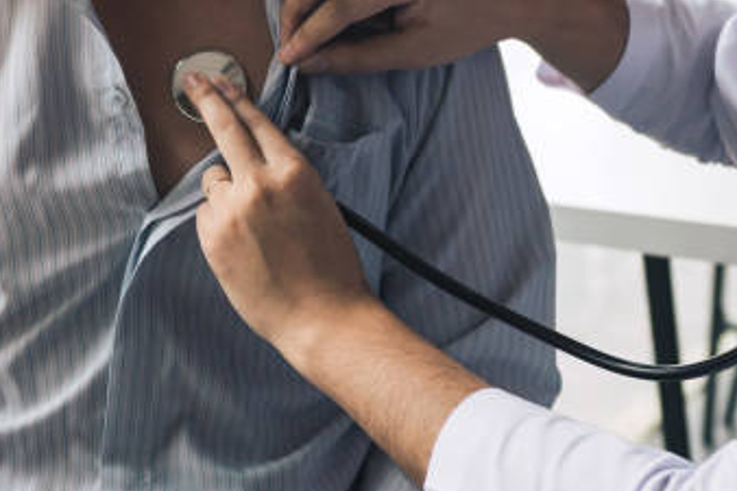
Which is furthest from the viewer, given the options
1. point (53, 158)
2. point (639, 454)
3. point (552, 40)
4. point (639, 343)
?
point (639, 343)

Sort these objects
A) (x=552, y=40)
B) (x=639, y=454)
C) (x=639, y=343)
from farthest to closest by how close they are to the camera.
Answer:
1. (x=639, y=343)
2. (x=552, y=40)
3. (x=639, y=454)

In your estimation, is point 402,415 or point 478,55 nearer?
point 402,415

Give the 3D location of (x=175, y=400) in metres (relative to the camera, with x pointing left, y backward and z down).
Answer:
(0.15, -1.09, 0.12)

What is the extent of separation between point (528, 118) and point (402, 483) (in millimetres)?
1074

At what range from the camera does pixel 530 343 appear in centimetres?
120

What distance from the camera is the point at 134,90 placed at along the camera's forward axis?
1.13 meters

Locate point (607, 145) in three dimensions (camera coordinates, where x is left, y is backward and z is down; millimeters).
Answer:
(-328, -1982, -137)

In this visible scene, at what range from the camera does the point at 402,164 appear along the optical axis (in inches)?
45.6

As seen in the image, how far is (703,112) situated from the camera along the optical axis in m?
1.48

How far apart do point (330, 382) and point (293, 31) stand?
0.95ft

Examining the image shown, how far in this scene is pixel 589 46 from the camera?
1420 millimetres

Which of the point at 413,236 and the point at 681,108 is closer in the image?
the point at 413,236

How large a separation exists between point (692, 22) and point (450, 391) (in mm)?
668

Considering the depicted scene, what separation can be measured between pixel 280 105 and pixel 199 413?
0.81 feet

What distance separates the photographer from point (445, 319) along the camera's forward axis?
117cm

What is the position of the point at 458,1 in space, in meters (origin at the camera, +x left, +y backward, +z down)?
(-0.07, -1.17, -0.20)

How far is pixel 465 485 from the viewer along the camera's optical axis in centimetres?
92

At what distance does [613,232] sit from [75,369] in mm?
890

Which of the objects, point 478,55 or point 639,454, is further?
point 478,55

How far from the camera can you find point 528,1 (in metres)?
1.30

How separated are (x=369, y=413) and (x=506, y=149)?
333mm

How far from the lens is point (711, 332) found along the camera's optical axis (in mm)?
2770
